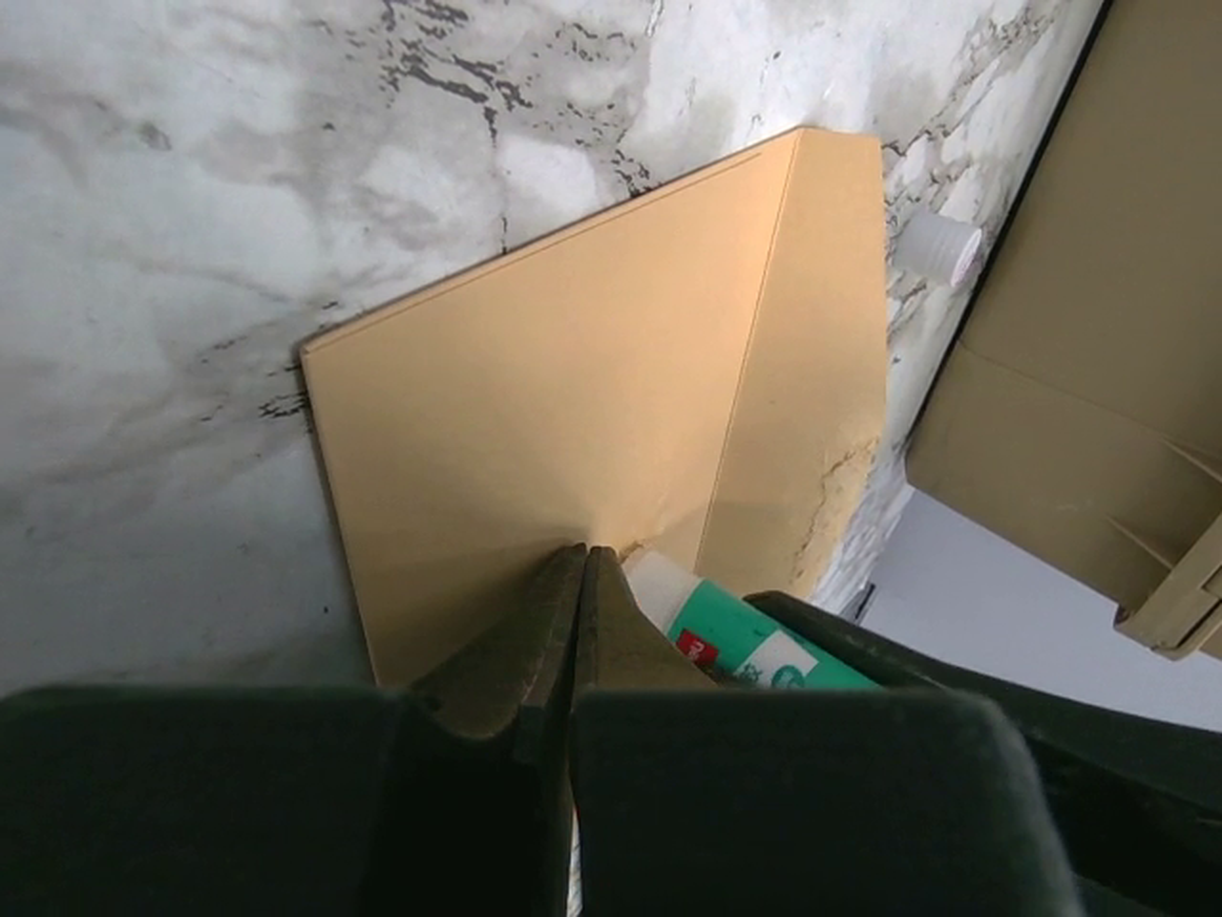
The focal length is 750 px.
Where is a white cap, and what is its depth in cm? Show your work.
Location: (936, 247)
Opposite edges: (904, 233), (973, 261)
Size in the image = sqrt((973 - 904)^2 + (261 - 233)^2) = 74 px
True size ≈ 2.4 cm
Distance = focal length * true size / size in the image = 750 * 2.4 / 74 = 24.3 cm
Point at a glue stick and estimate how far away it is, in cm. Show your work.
Location: (715, 629)
Opposite edges: (722, 673), (759, 611)
Size in the image = sqrt((759 - 722)^2 + (673 - 611)^2) = 72 px
True size ≈ 1.6 cm
Distance = focal length * true size / size in the image = 750 * 1.6 / 72 = 16.7 cm
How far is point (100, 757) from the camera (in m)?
0.031
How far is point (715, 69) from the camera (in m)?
0.113
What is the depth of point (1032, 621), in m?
0.704
